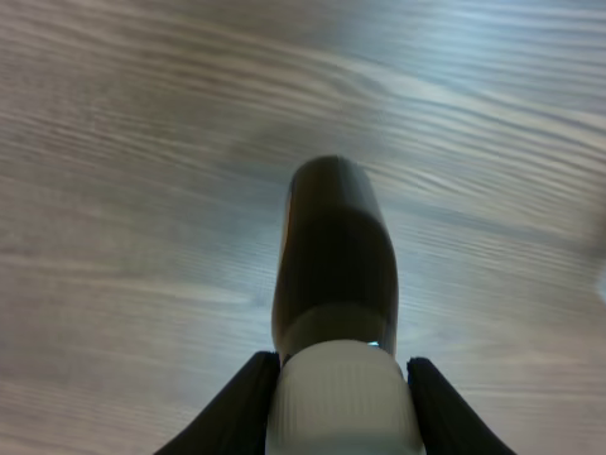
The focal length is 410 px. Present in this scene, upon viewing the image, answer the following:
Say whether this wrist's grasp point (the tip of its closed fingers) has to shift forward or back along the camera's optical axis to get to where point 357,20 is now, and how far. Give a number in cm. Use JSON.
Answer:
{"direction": "forward", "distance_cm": 10.8}

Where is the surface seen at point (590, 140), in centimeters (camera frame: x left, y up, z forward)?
(-16.0, 4.8, 21.4)

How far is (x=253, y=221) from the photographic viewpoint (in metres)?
0.256

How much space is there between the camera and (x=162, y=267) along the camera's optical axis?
0.276 m

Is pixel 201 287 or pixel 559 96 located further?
pixel 201 287

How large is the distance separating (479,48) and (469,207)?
0.289ft

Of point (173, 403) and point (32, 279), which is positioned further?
point (173, 403)

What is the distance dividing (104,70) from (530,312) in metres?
0.298

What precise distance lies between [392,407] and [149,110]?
21.2cm

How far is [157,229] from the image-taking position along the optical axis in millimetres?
264

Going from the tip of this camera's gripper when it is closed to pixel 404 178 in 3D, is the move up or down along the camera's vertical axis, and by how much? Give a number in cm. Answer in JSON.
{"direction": "up", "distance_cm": 6.2}

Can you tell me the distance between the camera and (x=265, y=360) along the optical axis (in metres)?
0.088

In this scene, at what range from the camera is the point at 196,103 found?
0.750ft

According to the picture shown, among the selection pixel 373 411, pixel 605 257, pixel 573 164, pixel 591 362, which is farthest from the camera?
pixel 591 362

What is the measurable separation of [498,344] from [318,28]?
236 millimetres

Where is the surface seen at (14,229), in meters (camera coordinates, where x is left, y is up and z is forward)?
(0.182, -0.001, 0.274)

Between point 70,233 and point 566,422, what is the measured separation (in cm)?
38.8

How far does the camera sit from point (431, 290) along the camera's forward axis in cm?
26.5

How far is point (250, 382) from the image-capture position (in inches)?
3.04

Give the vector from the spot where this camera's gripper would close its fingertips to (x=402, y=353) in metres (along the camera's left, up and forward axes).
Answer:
(-0.064, -0.056, 0.194)

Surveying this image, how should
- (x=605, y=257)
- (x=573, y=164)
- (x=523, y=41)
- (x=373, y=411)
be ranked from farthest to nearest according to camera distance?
(x=605, y=257), (x=573, y=164), (x=523, y=41), (x=373, y=411)

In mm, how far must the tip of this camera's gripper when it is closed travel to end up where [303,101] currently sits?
163

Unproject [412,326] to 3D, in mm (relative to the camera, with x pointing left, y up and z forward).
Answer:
(-76, -69, 279)

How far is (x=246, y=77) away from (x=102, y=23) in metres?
0.076

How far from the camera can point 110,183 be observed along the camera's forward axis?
25.4cm

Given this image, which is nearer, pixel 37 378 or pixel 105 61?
pixel 105 61

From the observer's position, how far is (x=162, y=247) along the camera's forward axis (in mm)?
269
